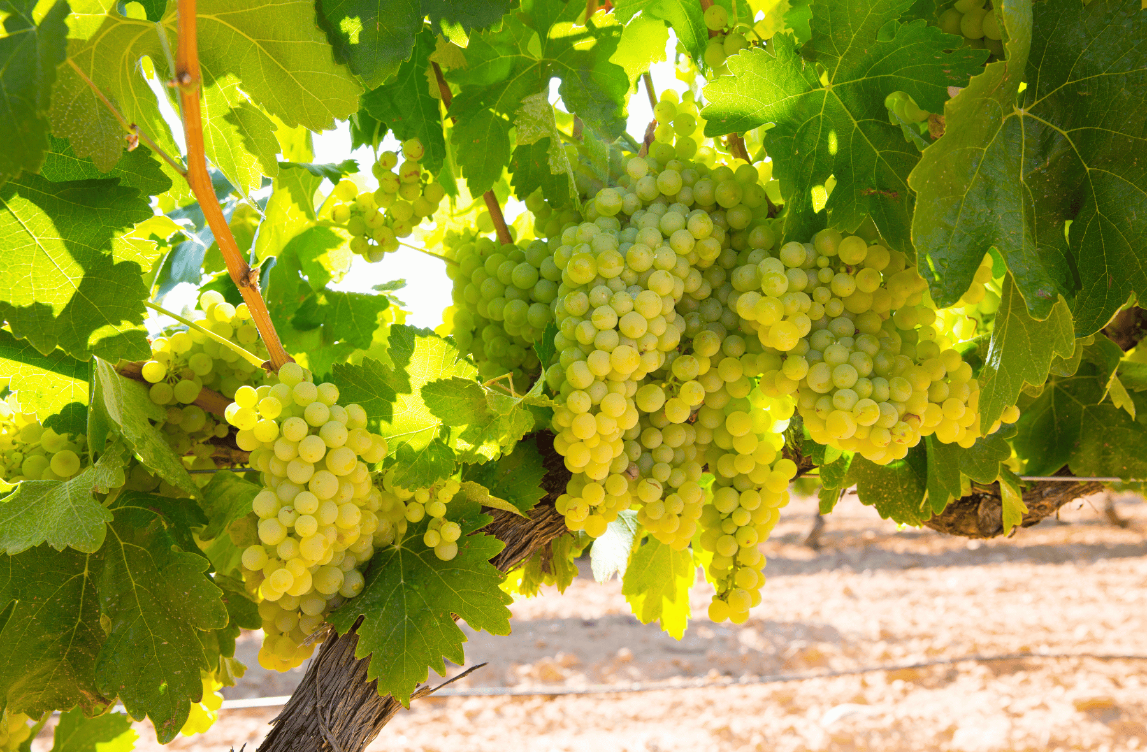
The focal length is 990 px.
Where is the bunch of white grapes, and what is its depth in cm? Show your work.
Pixel: (305, 506)
Endpoints: (298, 664), (305, 370)
Size in pixels = sqrt((305 - 298)^2 + (664 - 370)^2) = 294 px
Real size: about 16.2 cm
Depth = focal length * real size / size in pixels = 990 * 16.2 / 294 = 54.6 cm
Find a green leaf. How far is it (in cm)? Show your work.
Pixel: (422, 609)
Endpoints: (358, 657), (500, 542)
Size in pixels = sqrt((500 - 358)^2 + (657 - 542)^2) = 183 px
Real size: about 11.2 cm
Depth = focal length * real size / size in pixels = 990 * 11.2 / 183 = 60.6 cm
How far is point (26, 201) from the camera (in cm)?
53.9
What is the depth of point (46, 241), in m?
0.540
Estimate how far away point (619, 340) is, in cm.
54.1
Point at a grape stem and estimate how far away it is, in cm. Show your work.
Pixel: (490, 194)
Endpoints: (432, 63), (508, 245)
Size in pixels = sqrt((508 - 432)^2 + (245 - 63)^2) = 197 px
Real size: about 14.5 cm
Depth = focal length * real size / size in pixels = 990 * 14.5 / 197 = 72.9 cm
